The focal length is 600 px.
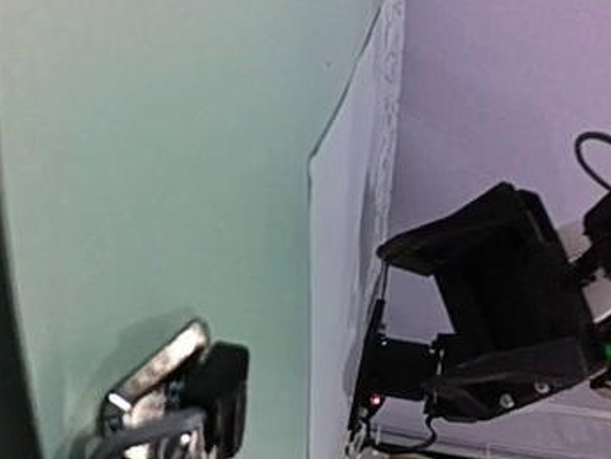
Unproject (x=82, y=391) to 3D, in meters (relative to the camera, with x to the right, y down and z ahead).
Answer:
(-0.025, 0.018, 0.062)

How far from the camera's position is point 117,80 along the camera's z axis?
6.8 centimetres

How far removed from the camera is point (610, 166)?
69.9 centimetres

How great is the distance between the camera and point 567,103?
695 mm

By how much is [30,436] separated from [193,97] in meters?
0.056

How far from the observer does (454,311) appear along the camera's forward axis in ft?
1.002

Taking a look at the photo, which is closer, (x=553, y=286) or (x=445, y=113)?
(x=553, y=286)

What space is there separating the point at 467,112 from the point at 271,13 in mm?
630

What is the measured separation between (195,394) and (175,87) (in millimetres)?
44

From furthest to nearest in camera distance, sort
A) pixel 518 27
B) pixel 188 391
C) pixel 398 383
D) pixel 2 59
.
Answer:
pixel 518 27 → pixel 398 383 → pixel 188 391 → pixel 2 59

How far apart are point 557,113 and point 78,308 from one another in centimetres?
74.0

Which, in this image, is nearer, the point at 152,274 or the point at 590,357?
the point at 152,274

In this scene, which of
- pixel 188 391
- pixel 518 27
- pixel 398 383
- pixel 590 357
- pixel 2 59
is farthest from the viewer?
pixel 518 27

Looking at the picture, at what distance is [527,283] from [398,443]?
637 millimetres

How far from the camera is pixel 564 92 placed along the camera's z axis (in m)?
0.692

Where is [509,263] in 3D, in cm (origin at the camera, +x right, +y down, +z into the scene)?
(10.2, 1.6, 28.9)

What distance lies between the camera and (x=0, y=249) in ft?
0.187

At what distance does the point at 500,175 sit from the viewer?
0.739 meters

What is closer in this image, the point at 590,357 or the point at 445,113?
the point at 590,357

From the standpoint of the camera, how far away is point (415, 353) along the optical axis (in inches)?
23.85

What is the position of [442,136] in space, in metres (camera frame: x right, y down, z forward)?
(0.172, -0.116, 0.739)

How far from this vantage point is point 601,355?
263mm

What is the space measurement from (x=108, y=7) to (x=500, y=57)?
27.90 inches
